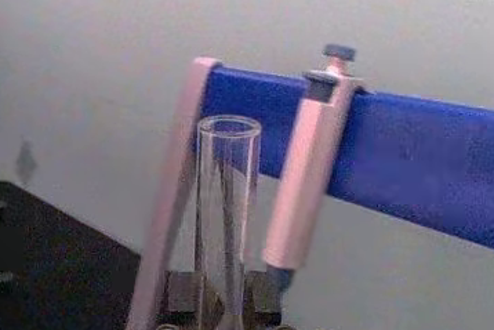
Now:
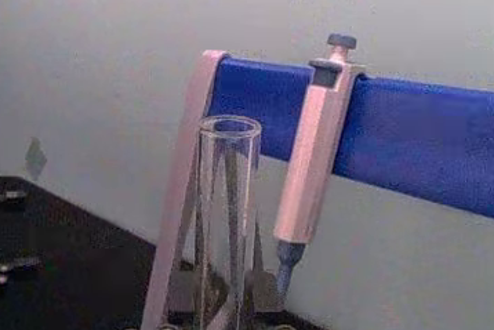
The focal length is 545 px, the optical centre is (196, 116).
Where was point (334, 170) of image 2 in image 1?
[328, 190]
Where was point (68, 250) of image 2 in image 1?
[50, 262]
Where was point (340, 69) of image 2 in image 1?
[336, 82]
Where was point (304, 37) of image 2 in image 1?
[300, 48]
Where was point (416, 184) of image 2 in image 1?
[414, 208]
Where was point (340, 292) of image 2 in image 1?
[332, 317]
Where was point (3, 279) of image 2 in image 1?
out of view
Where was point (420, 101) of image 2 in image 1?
[421, 118]
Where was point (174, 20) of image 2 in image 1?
[167, 26]
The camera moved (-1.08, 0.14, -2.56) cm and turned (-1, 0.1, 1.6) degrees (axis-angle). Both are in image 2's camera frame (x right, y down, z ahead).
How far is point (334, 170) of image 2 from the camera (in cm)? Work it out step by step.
Same point in image 1: (328, 190)
Lens distortion: small
Corrected for the turn = (328, 190) rotated by (1, -0.1, -1.6) degrees = (329, 177)
Disparity in y = 177 − 170 = 7 px, too small to triangulate
Depth ≈ 35.6 cm
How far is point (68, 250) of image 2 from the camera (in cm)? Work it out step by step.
Same point in image 1: (50, 262)
Lens distortion: small
Corrected for the turn = (50, 262) rotated by (1, -0.1, -1.6) degrees = (54, 256)
Disparity in x = 54 − 68 = -14 px
Pixels from centre = 54 − 196 = -142 px
Depth = (focal length × move right − pixels from centre × move ahead) / disparity = (545 × (-1.08) − (-142) × (-2.56)) / (-14) = (-588.6 − 363.52) / (-14) = -952.12 / (-14) = 68.0 cm
